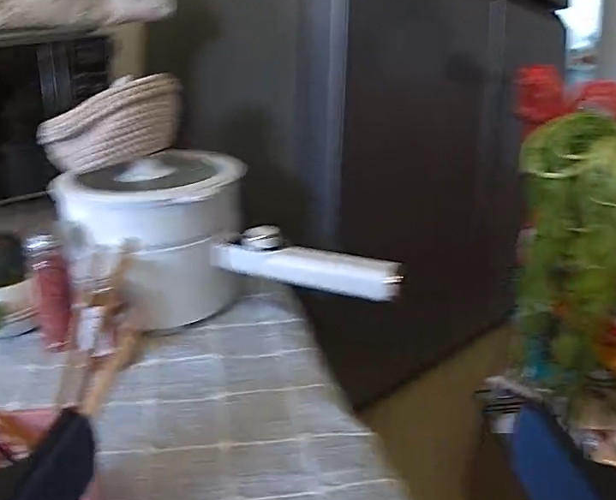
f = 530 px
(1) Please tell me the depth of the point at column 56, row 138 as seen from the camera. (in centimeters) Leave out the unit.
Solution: 58.4
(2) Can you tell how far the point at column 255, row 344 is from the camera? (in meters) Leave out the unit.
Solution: 0.614
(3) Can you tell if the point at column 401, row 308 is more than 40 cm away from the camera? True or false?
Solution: True.
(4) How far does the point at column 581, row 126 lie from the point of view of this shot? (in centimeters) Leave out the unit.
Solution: 37.1
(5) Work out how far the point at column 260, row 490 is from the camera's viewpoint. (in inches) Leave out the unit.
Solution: 16.0
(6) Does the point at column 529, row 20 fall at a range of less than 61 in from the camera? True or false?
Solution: True.
